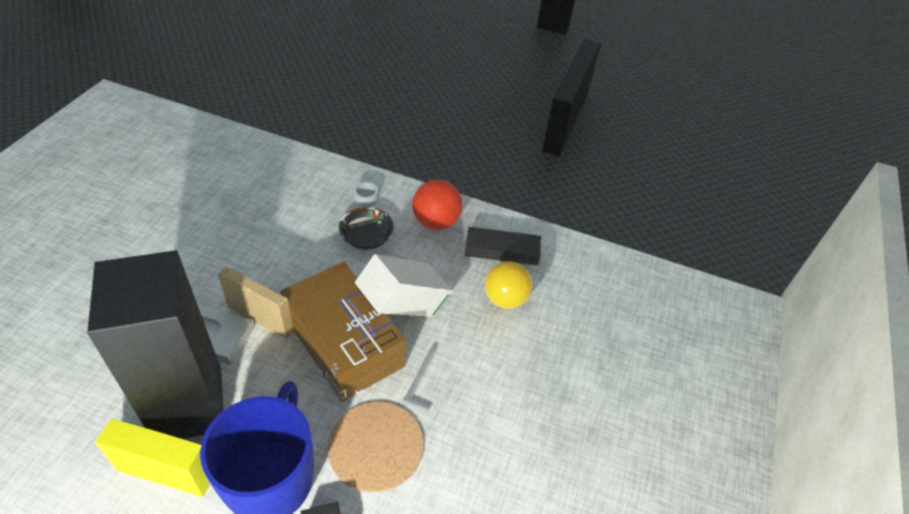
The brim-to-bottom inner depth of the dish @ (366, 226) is 1 centimeter.
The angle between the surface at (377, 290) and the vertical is 40 deg.
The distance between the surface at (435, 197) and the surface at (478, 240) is 8 centimeters.
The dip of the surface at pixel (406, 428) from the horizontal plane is 0 deg.
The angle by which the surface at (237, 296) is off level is 90 deg.
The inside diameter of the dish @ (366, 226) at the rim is 6 centimeters.
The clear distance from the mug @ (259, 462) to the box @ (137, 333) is 3 centimeters.
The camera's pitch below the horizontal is 48 deg.
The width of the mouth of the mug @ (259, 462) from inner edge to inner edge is 9 centimeters.
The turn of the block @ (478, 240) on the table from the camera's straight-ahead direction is 89 deg.
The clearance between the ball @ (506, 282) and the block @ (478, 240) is 4 centimeters.
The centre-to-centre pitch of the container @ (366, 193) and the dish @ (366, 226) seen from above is 7 centimeters.
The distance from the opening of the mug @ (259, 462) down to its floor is 8 centimeters.
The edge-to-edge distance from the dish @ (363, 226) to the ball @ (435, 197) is 3 centimeters.
